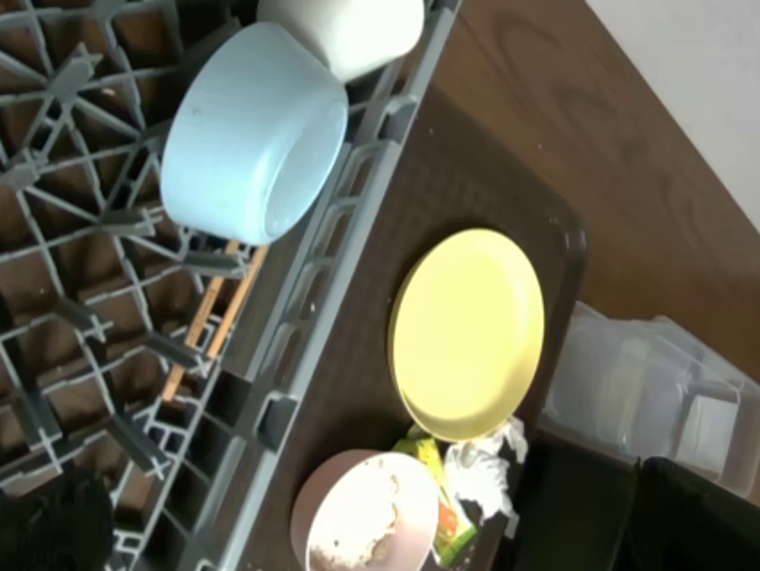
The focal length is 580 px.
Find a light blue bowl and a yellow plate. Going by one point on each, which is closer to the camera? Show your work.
Light blue bowl: at (254, 142), depth: about 26.3 cm
Yellow plate: at (464, 342), depth: about 51.7 cm
Compare the depths: 26.3 < 51.7
Answer: light blue bowl
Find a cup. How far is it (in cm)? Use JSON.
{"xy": [346, 6], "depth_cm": 31.4}
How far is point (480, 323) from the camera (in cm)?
52.7
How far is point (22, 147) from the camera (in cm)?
30.7
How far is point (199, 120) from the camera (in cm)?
25.7
